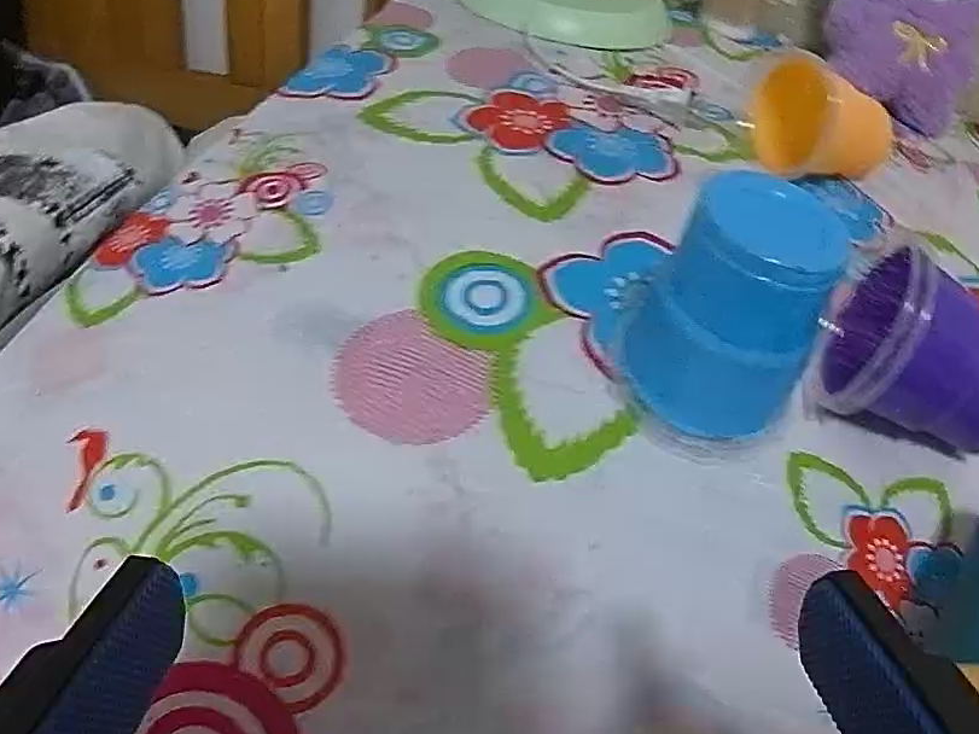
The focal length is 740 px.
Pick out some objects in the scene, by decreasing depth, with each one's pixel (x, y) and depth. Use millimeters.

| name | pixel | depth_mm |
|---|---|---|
| orange plastic cup | [805, 117] | 389 |
| blue plastic cup | [716, 344] | 228 |

